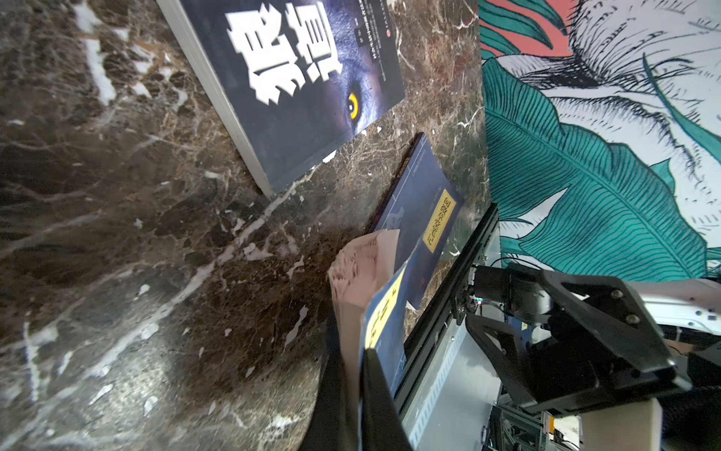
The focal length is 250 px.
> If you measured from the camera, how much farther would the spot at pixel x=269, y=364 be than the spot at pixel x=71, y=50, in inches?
3.0 in
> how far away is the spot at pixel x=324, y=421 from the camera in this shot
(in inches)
2.4 in
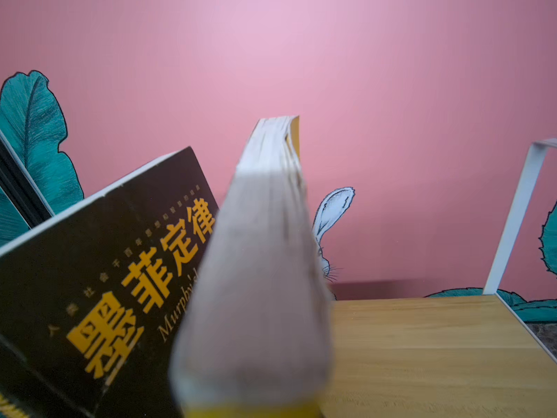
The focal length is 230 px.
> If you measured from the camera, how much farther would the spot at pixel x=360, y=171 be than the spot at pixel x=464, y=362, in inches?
6.7 in
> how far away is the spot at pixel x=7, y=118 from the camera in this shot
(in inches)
14.8 in
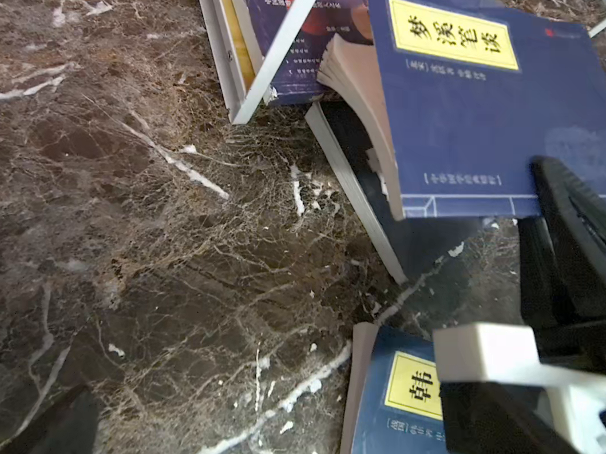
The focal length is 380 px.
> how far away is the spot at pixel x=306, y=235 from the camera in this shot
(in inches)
11.0 in
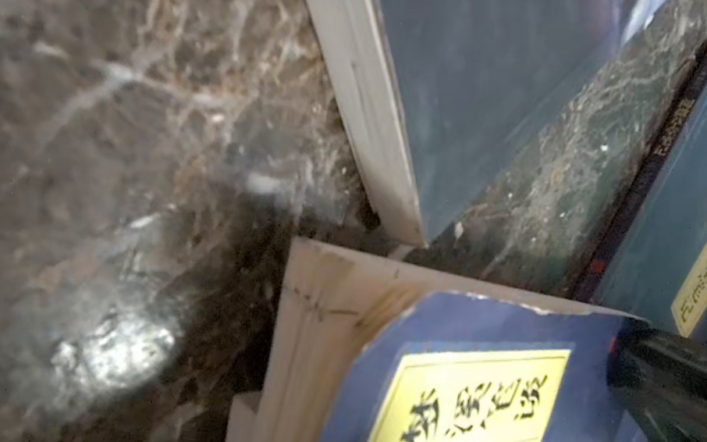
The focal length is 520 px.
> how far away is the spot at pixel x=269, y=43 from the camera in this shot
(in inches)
3.8 in
